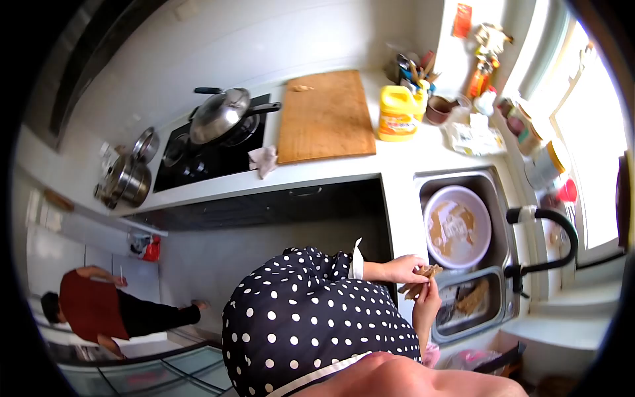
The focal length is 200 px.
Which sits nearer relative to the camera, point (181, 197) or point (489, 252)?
point (489, 252)

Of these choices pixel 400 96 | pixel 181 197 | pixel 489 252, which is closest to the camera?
pixel 400 96

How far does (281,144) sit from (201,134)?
35.1 cm

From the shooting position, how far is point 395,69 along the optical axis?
2.322ft

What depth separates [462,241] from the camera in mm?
690

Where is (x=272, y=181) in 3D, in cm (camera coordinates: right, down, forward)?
(-17.8, -7.6, 72.3)

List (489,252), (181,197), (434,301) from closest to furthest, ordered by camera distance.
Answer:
(434,301)
(489,252)
(181,197)

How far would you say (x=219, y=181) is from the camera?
78.0cm

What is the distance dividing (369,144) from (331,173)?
6.47 inches

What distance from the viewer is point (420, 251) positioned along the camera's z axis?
58.8 centimetres

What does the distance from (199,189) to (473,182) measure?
1.21 m

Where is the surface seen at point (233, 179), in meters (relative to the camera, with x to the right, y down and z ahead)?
(-0.358, -0.093, 0.763)

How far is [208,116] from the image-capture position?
2.229 ft

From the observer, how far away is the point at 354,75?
809 mm

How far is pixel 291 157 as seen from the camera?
27.45 inches

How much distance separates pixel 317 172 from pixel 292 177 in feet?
0.30

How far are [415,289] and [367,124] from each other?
0.56 m

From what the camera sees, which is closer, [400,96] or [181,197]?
[400,96]

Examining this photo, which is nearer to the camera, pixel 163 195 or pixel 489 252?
pixel 489 252

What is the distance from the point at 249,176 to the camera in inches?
29.42

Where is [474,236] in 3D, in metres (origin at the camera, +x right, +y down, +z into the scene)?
(0.647, 0.146, 0.670)

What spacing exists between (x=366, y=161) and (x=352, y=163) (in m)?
0.05

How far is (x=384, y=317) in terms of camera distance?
257mm
